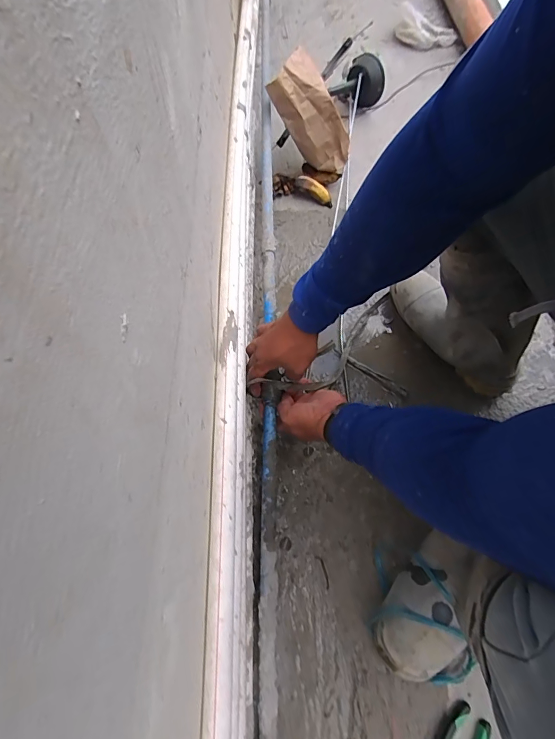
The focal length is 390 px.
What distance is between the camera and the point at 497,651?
0.292m

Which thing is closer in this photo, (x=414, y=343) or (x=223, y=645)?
(x=223, y=645)

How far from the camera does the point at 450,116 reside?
11.99 inches

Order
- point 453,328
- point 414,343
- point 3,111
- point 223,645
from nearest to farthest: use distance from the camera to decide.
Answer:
point 3,111 → point 223,645 → point 453,328 → point 414,343

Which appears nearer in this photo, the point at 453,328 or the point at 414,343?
the point at 453,328

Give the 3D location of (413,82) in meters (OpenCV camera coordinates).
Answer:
(0.397, -0.844, 1.119)

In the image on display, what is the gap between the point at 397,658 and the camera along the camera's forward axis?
0.539 metres

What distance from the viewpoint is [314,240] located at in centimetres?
89.3

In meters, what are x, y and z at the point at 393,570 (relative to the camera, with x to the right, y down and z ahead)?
(0.182, 0.310, 0.629)

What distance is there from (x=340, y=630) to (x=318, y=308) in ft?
1.580

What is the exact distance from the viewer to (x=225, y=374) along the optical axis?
0.473 m

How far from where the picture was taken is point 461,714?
1.849 feet

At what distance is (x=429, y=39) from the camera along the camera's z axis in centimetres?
118.6

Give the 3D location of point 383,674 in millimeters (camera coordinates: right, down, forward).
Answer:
(150, 431, 579)

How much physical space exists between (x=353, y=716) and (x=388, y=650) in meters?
0.115

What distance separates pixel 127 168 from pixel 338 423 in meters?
0.412

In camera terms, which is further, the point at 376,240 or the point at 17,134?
the point at 376,240

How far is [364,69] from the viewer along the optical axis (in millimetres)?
996

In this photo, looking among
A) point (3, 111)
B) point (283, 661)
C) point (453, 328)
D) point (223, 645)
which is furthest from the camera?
point (453, 328)

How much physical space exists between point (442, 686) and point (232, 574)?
1.348 feet

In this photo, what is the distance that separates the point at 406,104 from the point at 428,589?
120.9cm

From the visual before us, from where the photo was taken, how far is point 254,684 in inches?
22.86

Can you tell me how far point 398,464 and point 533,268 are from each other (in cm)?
34.5
